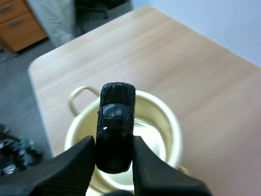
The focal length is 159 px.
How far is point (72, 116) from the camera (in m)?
0.34
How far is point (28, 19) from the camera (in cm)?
147.9
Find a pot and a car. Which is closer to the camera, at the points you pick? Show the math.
Pot: pixel (165, 112), depth ≈ 23.7 cm
Car: pixel (115, 126), depth ≈ 11.1 cm
Depths: 11.1 < 23.7
Closer to the camera: car
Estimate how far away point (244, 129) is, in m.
0.26
